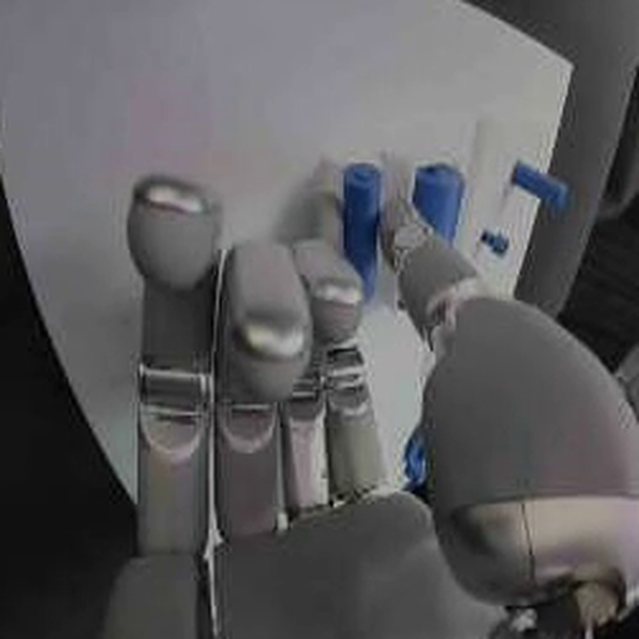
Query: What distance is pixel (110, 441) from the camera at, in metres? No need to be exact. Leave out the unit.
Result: 0.13
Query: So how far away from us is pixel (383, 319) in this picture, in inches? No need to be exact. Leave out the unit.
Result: 8
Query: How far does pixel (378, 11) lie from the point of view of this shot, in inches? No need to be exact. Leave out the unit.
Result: 5
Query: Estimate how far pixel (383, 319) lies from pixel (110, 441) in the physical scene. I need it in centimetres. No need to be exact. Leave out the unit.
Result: 15
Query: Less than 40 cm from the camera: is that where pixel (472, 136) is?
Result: yes
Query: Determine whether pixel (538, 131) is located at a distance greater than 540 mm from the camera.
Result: no
